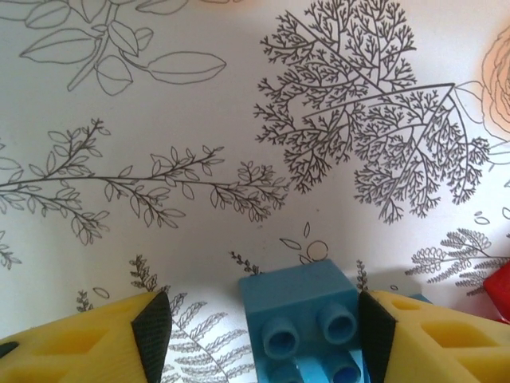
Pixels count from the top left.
Determine the left-right offset of the light blue lego at 307,323 from the fingertips. Report lengths in cm. Roughly is fine.
1 centimetre to the right.

